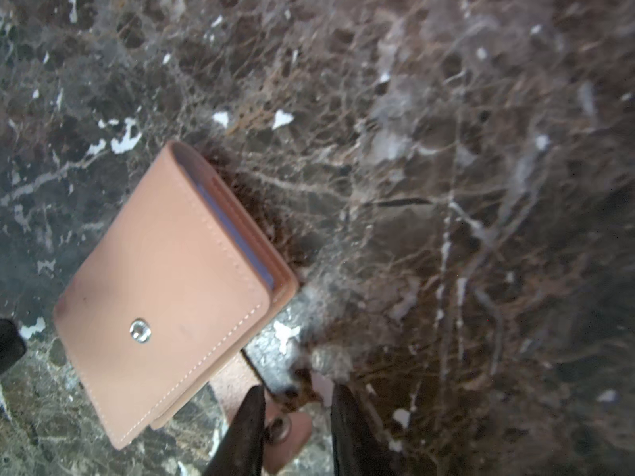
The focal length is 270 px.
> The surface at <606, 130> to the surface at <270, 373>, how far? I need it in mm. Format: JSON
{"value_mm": 129}
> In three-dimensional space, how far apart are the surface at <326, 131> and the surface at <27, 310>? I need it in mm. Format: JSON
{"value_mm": 215}
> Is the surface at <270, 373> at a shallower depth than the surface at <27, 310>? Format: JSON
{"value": true}
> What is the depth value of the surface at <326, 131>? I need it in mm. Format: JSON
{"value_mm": 100}
